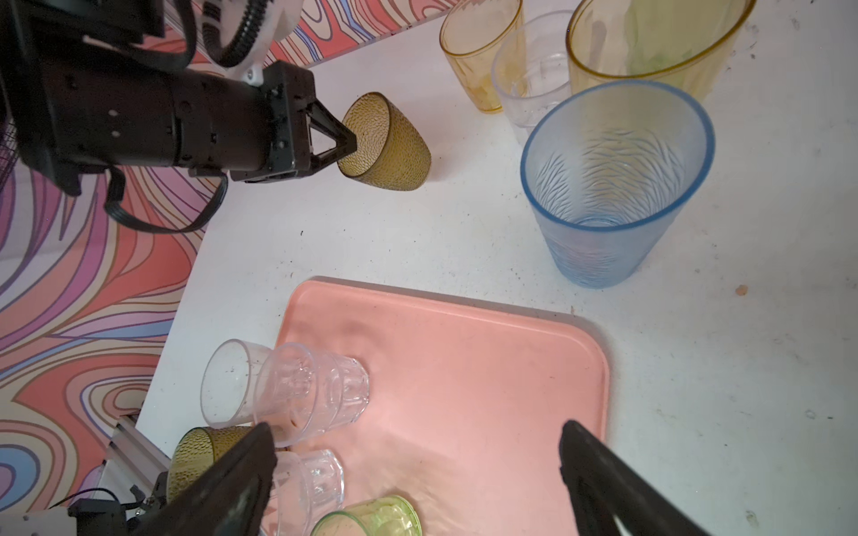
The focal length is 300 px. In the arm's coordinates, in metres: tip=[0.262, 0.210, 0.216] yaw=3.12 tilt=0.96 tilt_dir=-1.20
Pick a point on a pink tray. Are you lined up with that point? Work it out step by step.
Pink tray: at (481, 380)
Going straight down, the gripper lands at: (520, 412)
Error right in the picture ≈ -0.033 m
Error up in the picture ≈ 0.025 m
Picture right, in the arm's axes = (cos(yaw), sin(yaw)) = (cos(3.12), sin(3.12)) = (-1.000, 0.022)
Picture up, in the arm's axes = (-sin(yaw), cos(yaw)) = (-0.022, -1.000)
Move = error right · picture right + error up · picture up = -0.033 · (-1.000, 0.022) + 0.025 · (-0.022, -1.000) = (0.032, -0.026) m
New position = tip + move = (0.262, 0.210) + (0.032, -0.026) = (0.294, 0.184) m
Distance to move = √(0.032² + (-0.026)²) = 0.041 m
Lined up (within 0.02 m)? 0.041 ≥ 0.02, so no
